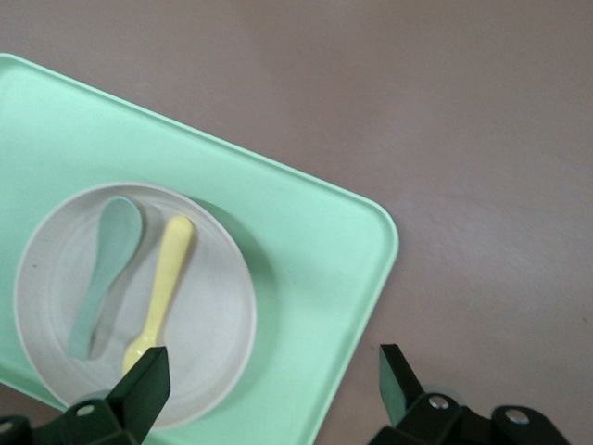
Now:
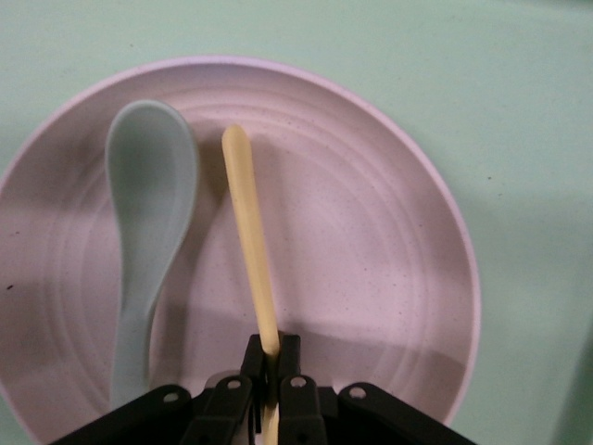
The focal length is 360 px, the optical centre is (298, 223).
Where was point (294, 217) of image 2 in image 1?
[185, 264]
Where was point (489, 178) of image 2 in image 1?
[285, 268]
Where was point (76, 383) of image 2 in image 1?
[53, 324]
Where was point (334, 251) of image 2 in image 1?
[201, 286]
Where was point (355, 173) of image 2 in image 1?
[219, 249]
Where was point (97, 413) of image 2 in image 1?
[60, 343]
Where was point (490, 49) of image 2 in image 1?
[294, 205]
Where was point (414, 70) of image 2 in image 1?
[257, 206]
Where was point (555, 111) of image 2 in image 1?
[321, 242]
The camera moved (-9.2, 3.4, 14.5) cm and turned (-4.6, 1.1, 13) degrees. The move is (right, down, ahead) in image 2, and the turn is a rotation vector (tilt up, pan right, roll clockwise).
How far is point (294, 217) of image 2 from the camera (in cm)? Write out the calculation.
Same point in image 1: (185, 264)
Lens distortion: small
Without the rotation = (185, 264) rotated by (4.6, -1.1, -13) degrees = (187, 260)
Parallax in x = 187 - 294 = -107 px
Pixels from centre = 187 - 298 = -111 px
Depth = (focal length * move right - pixels from centre * move ahead) / parallax = (360 * (-9.2) - (-111) * 14.5) / (-107) = (-3312 - (-1609.5)) / (-107) = -1702.5 / (-107) = 15.9 cm
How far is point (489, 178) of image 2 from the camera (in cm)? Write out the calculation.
Same point in image 1: (285, 268)
Lens distortion: small
Without the rotation = (285, 268) rotated by (4.6, -1.1, -13) degrees = (285, 242)
Parallax in x = 285 - 489 = -204 px
Pixels from centre = 285 - 298 = -13 px
Depth = (focal length * move right - pixels from centre * move ahead) / parallax = (360 * (-9.2) - (-13) * 14.5) / (-204) = (-3312 - (-188.5)) / (-204) = -3123.5 / (-204) = 15.3 cm
